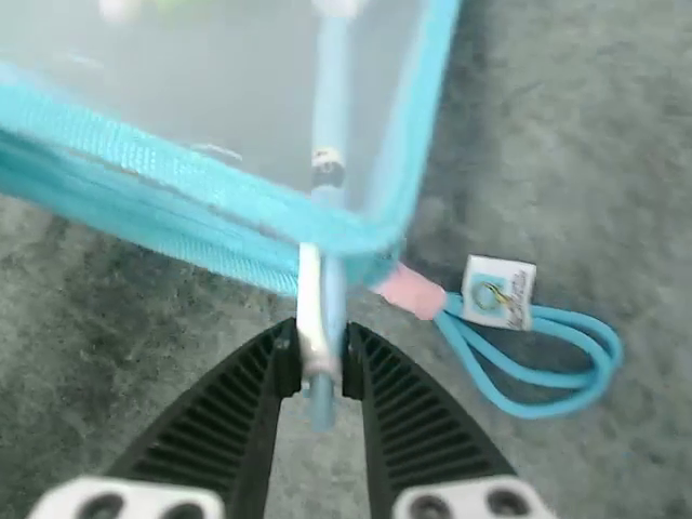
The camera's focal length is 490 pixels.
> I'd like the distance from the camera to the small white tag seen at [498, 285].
21.4 cm
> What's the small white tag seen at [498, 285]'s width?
3.0 cm
